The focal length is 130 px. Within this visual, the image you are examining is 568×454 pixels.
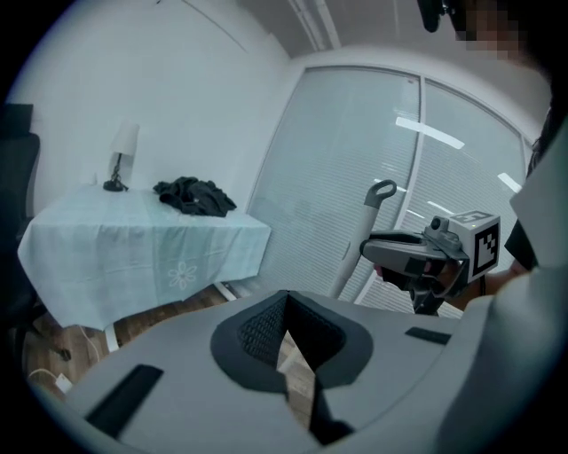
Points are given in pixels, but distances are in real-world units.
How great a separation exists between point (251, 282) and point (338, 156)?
4.127 feet

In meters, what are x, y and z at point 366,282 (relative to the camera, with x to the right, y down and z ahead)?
(0.507, 0.361, 0.724)

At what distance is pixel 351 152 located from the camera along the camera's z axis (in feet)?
2.58

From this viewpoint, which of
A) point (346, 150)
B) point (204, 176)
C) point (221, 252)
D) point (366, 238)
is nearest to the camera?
point (366, 238)

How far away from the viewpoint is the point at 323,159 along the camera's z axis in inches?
34.48

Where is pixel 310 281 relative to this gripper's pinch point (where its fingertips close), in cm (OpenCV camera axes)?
(17.0, 35.9, 80.9)

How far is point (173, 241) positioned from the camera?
0.45 metres

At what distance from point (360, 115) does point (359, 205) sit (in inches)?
26.45

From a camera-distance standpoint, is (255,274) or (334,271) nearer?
(334,271)

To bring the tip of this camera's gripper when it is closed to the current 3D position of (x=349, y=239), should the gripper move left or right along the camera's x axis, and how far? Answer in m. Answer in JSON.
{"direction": "right", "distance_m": 0.397}

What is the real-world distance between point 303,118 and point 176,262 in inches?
51.39

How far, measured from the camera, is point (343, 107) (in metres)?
0.78

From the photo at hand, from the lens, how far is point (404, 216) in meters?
0.64

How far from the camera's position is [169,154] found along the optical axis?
683mm

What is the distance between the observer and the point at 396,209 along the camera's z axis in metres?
0.67

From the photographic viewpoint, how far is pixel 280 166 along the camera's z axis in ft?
3.37

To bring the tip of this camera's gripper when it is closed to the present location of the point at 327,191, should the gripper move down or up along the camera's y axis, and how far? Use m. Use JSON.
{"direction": "up", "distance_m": 0.280}

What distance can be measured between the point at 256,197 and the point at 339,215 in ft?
2.27

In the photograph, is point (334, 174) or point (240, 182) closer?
point (334, 174)

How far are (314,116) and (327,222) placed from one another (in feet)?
2.79

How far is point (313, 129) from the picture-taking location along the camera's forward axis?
90.0 cm

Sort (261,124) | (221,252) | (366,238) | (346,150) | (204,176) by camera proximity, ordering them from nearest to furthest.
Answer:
(366,238), (221,252), (346,150), (204,176), (261,124)

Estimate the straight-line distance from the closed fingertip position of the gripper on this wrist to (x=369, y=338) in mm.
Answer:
74

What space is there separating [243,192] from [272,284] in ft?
2.78

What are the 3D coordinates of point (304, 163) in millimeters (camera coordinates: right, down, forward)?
(143, -453, 939)

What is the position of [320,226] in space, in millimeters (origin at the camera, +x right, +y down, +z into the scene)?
(239, 13, 889)

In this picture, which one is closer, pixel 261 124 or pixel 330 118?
pixel 330 118
